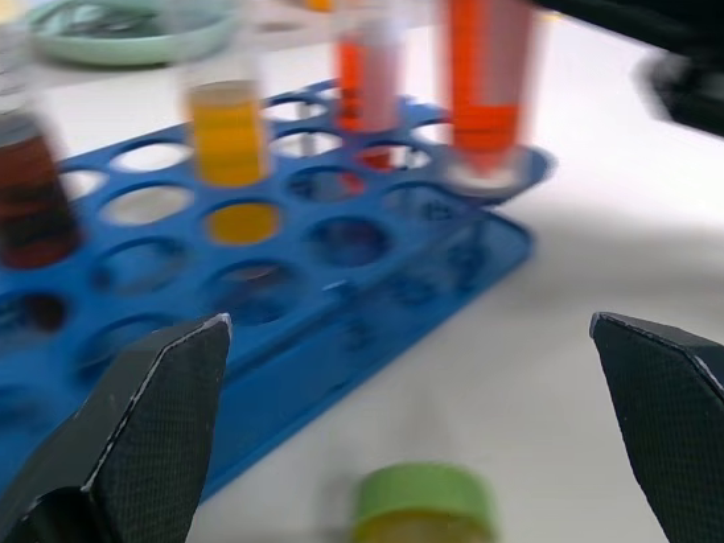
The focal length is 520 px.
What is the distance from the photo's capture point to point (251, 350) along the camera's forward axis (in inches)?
4.96

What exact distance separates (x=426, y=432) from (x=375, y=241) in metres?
0.06

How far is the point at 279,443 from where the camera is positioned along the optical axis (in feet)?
0.50

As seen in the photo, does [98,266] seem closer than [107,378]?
No

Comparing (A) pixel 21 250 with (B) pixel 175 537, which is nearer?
(B) pixel 175 537

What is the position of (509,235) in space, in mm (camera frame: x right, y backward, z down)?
(66, -236, -16)

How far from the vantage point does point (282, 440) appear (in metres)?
0.15

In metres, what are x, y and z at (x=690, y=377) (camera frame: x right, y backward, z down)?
(0.045, -0.070, 0.014)

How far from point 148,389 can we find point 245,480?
0.294 feet

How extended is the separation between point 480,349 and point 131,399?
5.55 inches

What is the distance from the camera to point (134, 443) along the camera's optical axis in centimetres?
6.2

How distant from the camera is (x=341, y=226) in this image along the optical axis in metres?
0.18

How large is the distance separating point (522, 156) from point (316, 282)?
0.322ft

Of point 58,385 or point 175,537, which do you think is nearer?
point 175,537

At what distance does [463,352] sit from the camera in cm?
18.4

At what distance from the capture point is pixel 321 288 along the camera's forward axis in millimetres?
145

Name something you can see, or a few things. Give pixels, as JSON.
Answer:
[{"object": "yellow-filled tube", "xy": [420, 542]}]

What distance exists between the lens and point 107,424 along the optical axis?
0.06 m
